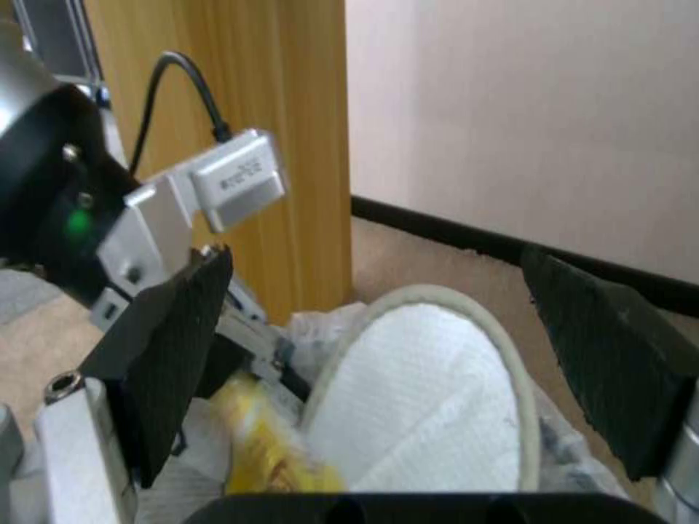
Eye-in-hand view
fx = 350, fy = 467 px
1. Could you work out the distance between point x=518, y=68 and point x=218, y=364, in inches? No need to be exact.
about 28in
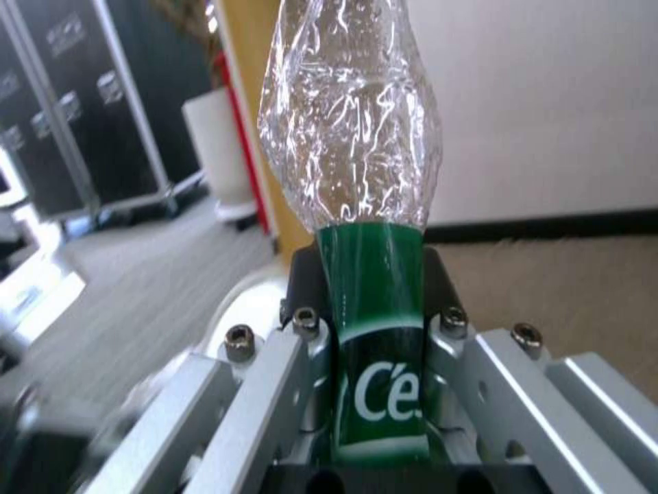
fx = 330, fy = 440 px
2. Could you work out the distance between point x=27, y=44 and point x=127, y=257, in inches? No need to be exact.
about 47in
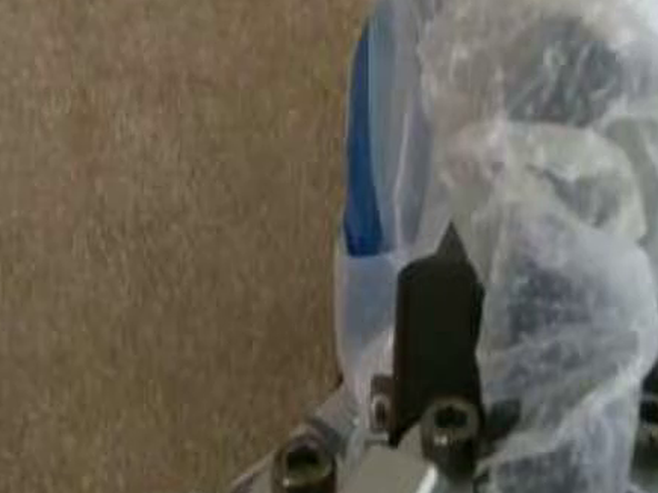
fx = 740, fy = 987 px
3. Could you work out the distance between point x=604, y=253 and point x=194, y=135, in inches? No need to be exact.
about 13in
